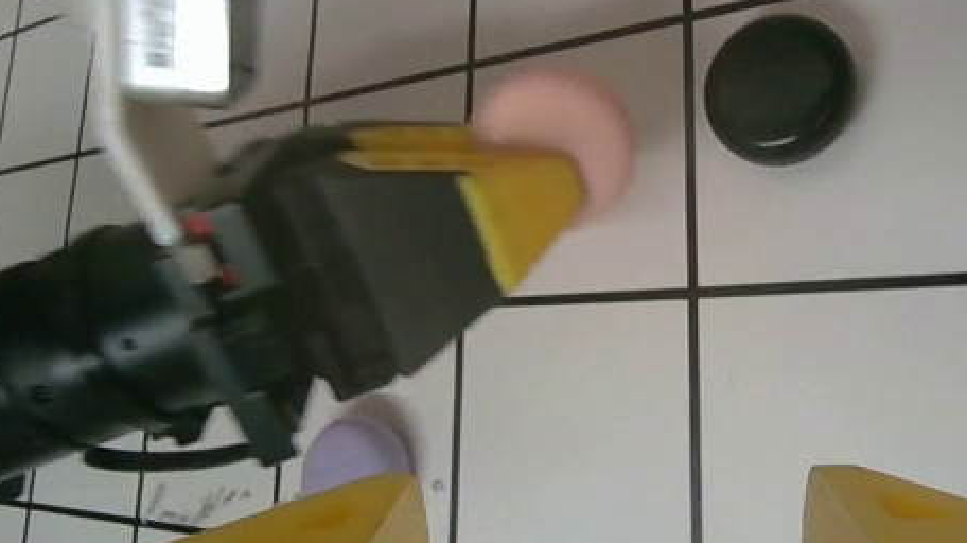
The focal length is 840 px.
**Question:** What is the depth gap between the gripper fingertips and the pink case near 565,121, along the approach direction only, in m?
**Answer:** approximately 0.155 m

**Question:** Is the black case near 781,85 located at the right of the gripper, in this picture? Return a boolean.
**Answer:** true

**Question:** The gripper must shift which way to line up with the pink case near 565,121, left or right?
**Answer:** left

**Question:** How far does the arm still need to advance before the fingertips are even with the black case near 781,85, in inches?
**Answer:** approximately 7.2 in

